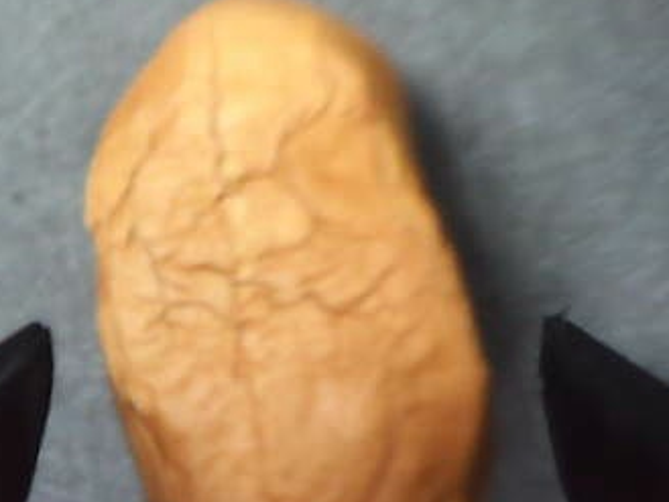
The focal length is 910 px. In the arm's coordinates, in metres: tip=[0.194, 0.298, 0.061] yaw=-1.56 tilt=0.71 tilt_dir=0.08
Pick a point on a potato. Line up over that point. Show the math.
Potato: pixel (279, 320)
Where the gripper would land: (302, 351)
Offset right in the image ≈ -0.003 m
Offset up in the image ≈ 0.003 m
Image right, in the arm's axes = (cos(yaw), sin(yaw)) = (cos(-1.56), sin(-1.56)) = (0.011, -1.000)
Image up, in the arm's axes = (-sin(yaw), cos(yaw)) = (1.000, 0.011)
Move = offset right * image right + offset up * image up = -0.003 * (0.011, -1.000) + 0.003 * (1.000, 0.011) = (0.003, 0.003) m
New position = tip + move = (0.194, 0.298) + (0.003, 0.003) = (0.197, 0.301) m
Distance to move = sqrt(0.003^2 + 0.003^2) = 0.004 m
Lined up before moving (within 0.02 m)? 0.004 < 0.02, so yes
